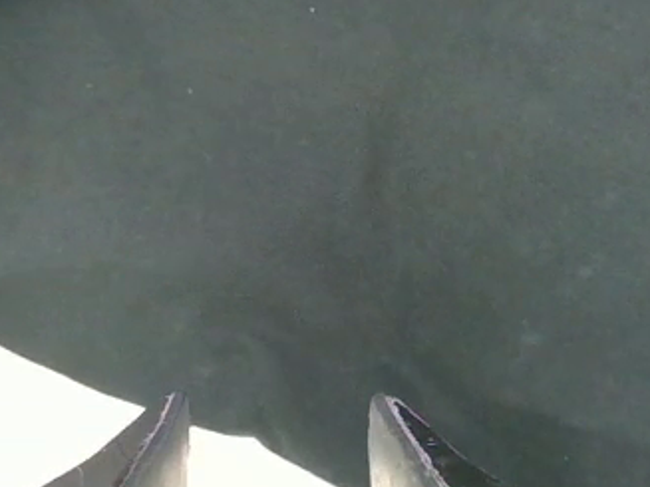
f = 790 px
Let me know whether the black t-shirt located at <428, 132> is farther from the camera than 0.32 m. No.
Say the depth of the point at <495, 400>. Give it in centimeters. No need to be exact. It's 19 cm away.
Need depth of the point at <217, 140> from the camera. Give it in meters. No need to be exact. Its depth is about 0.20 m.
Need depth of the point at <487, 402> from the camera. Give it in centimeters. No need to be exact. The depth is 19 cm.
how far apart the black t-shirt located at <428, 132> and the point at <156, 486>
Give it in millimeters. 112 mm
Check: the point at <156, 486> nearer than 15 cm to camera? Yes.
